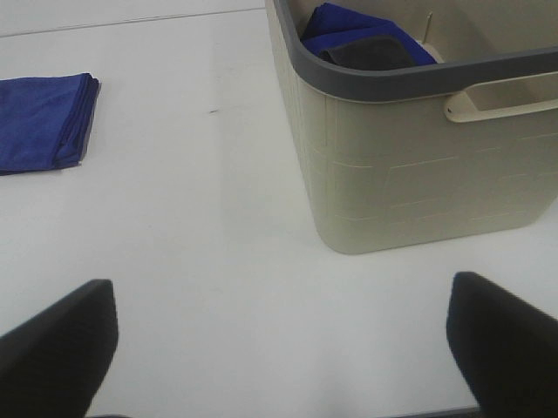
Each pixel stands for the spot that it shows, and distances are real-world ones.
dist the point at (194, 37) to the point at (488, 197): 48.0 cm
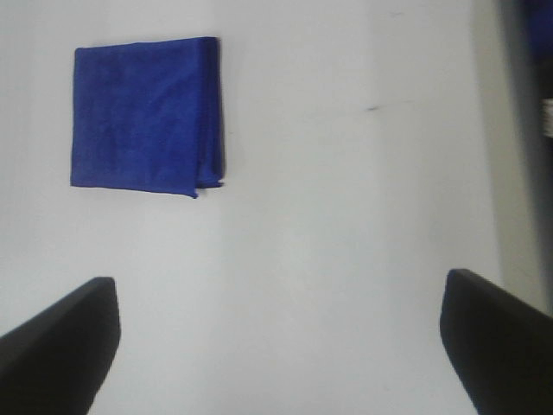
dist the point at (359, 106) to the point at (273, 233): 14.4 cm
